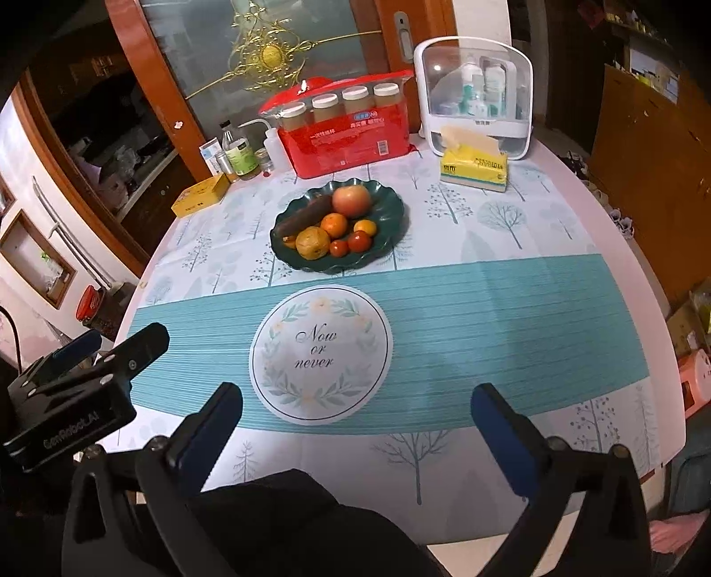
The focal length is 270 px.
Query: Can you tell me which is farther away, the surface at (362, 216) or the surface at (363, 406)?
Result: The surface at (362, 216)
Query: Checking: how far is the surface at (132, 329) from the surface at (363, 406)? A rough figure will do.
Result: Roughly 563 mm
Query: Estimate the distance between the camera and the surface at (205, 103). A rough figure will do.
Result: Roughly 555 mm
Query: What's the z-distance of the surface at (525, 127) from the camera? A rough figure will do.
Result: Roughly 412 mm
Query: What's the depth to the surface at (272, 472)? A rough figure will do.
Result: Roughly 274 mm
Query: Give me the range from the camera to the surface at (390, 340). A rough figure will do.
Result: Roughly 340 mm
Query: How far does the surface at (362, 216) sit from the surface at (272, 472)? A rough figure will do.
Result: Roughly 426 mm
